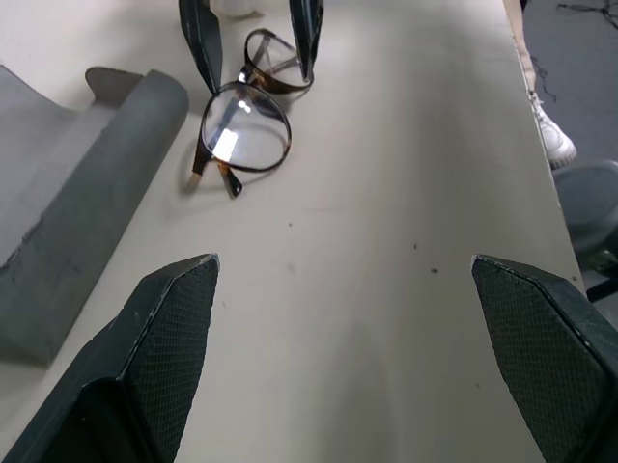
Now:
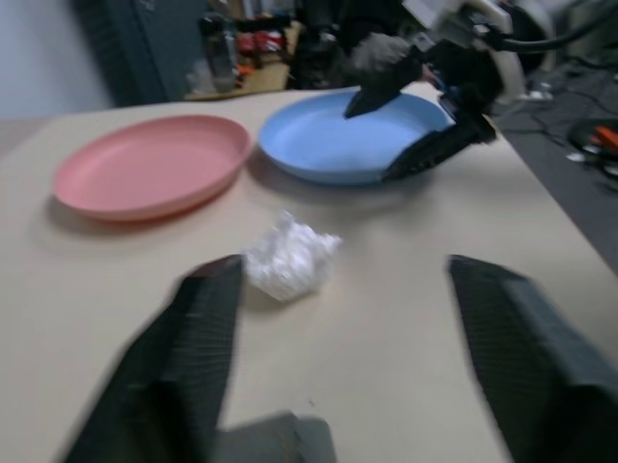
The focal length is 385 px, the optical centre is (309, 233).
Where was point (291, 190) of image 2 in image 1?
out of view
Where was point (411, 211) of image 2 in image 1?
out of view
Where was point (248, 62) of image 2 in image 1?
out of view
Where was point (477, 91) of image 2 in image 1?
out of view
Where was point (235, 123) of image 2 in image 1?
out of view
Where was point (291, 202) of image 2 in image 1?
out of view
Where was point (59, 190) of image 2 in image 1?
out of view
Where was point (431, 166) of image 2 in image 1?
out of view
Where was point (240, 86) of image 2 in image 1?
out of view
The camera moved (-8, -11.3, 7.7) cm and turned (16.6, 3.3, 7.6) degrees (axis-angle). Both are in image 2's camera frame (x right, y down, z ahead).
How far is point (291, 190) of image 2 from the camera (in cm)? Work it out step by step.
Same point in image 1: out of view, so can't triangulate
Depth by eye ≈ 35.7 cm
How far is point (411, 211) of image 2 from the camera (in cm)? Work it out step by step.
Same point in image 1: out of view, so can't triangulate
Depth by eye ≈ 31.2 cm
